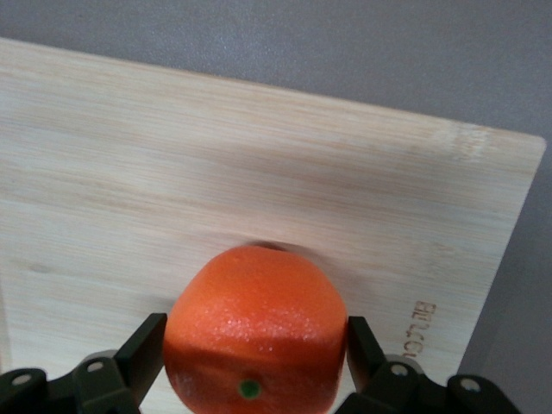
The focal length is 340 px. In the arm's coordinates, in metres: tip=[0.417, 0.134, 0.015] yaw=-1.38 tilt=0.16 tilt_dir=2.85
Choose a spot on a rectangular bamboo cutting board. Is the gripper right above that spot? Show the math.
Rectangular bamboo cutting board: at (141, 170)
Spot straight below the gripper: (259, 326)
Error right in the image: about -0.052 m
Error up in the image: about 0.082 m
Image right, in the arm's axes = (cos(yaw), sin(yaw)) = (cos(-1.38), sin(-1.38)) = (0.190, -0.982)
Image up, in the arm's axes = (-sin(yaw), cos(yaw)) = (0.982, 0.190)
Move = error right * image right + error up * image up = -0.052 * (0.190, -0.982) + 0.082 * (0.982, 0.190) = (0.071, 0.067) m
New position = tip + move = (0.417, 0.134) + (0.071, 0.067) = (0.488, 0.201) m
Distance to move = sqrt(0.071^2 + 0.067^2) = 0.098 m
Lined up (within 0.02 m)? 0.098 >= 0.02, so no
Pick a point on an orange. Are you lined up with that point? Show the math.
Orange: at (255, 329)
Spot straight below the gripper: (259, 326)
Error right in the image: about 0.006 m
Error up in the image: about 0.032 m
Image right, in the arm's axes = (cos(yaw), sin(yaw)) = (cos(-1.38), sin(-1.38)) = (0.190, -0.982)
Image up, in the arm's axes = (-sin(yaw), cos(yaw)) = (0.982, 0.190)
Move = error right * image right + error up * image up = 0.006 * (0.190, -0.982) + 0.032 * (0.982, 0.190) = (0.033, 0.000) m
New position = tip + move = (0.417, 0.134) + (0.033, 0.000) = (0.450, 0.134) m
Distance to move = sqrt(0.033^2 + 0.000^2) = 0.033 m
Lined up (within 0.02 m)? 0.033 >= 0.02, so no
